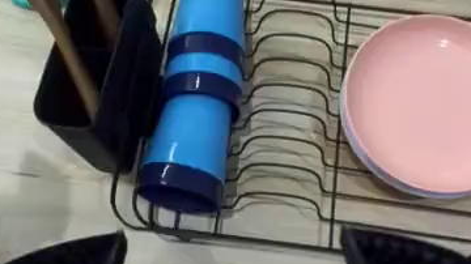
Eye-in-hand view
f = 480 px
Q: Determine the length of the blue cylinder located at (x=182, y=178). A rough figure will do.
A: Best guess, 110 mm.
Q: How much jaw opening does the blue cylinder located at (x=182, y=178) require? A rough figure will do.
A: 67 mm
Q: Is it the blue cylinder located at (x=182, y=178) or the pink plate located at (x=435, y=94) that's farther from the camera?
A: The pink plate, by depth.
